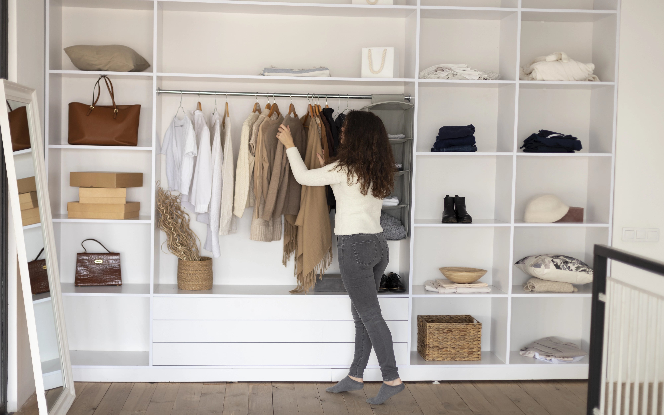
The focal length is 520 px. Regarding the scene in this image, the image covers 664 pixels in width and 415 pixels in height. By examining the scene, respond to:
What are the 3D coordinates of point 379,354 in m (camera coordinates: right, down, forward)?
(0.26, 0.81, 2.88)

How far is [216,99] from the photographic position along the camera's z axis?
3525mm

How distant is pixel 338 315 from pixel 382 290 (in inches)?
13.0

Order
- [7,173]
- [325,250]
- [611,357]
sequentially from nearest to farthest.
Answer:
[611,357] < [7,173] < [325,250]

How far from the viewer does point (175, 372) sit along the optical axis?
10.6 ft

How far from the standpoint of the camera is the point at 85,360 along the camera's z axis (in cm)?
329

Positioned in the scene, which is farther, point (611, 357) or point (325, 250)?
point (325, 250)

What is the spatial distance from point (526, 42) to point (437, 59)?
2.08ft

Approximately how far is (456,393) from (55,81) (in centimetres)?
315

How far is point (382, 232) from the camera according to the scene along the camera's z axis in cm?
295

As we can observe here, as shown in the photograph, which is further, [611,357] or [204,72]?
[204,72]

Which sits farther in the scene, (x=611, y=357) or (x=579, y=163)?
(x=579, y=163)

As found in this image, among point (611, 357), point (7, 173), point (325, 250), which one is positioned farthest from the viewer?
point (325, 250)

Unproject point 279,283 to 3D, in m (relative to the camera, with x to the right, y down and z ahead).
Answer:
(-0.36, 0.53, 3.61)

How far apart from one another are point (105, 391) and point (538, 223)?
2858mm

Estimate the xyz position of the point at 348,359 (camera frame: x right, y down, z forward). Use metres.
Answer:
(0.10, 0.95, 3.29)

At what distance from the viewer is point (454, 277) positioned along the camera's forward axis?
3.47 m

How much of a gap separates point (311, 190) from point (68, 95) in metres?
1.74

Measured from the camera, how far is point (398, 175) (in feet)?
11.3

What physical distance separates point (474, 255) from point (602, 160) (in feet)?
3.48

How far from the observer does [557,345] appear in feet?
11.8

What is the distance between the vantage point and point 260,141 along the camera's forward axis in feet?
10.5

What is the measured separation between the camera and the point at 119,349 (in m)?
3.54
